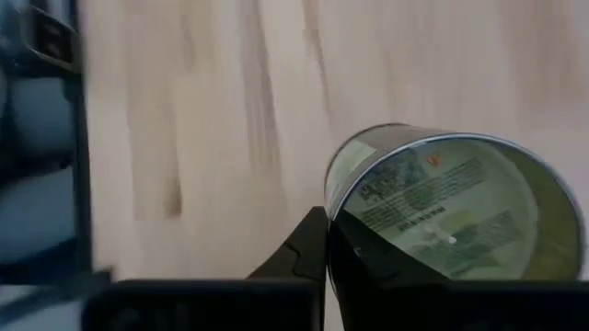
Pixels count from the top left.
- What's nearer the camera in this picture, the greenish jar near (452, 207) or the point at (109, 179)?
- the greenish jar near (452, 207)
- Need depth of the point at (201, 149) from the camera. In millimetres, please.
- roughly 269 mm
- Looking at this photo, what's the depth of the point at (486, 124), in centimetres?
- roughly 22.6 cm
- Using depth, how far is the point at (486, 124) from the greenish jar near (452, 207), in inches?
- roughly 5.3 in
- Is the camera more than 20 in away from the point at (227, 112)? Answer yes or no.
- no
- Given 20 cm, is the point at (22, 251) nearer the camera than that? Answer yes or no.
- no
